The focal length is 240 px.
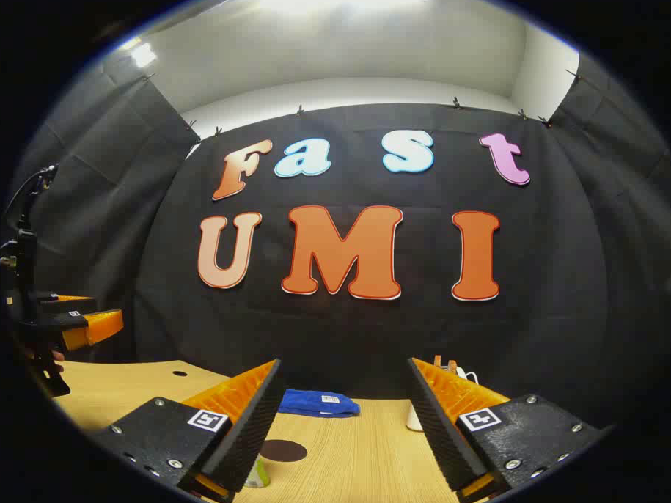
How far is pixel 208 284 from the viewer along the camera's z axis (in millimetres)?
561

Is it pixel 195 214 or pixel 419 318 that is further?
pixel 195 214

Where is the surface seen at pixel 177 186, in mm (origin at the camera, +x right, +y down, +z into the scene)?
(-646, -307, 758)

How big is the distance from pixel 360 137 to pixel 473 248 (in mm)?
470

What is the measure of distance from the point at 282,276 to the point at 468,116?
817 mm

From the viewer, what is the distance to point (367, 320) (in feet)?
1.479

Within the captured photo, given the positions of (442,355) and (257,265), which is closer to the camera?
(442,355)

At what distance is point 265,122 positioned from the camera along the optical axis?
0.764 metres

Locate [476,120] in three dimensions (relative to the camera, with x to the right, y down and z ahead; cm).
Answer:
(45.9, -50.3, 54.9)

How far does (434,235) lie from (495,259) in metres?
0.150

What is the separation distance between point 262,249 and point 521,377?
2.373 feet

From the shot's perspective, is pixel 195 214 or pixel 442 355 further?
pixel 195 214

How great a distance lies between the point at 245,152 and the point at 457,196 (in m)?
0.705

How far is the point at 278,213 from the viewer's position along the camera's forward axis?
1.880 feet

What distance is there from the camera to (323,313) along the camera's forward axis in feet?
1.552

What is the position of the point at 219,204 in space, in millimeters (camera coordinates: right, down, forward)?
(-362, -167, 650)

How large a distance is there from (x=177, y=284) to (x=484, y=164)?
37.79 inches

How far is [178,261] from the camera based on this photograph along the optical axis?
61.6 centimetres

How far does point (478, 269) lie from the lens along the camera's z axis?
0.415m

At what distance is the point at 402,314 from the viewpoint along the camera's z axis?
437mm

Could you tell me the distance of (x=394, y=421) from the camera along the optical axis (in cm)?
31.3
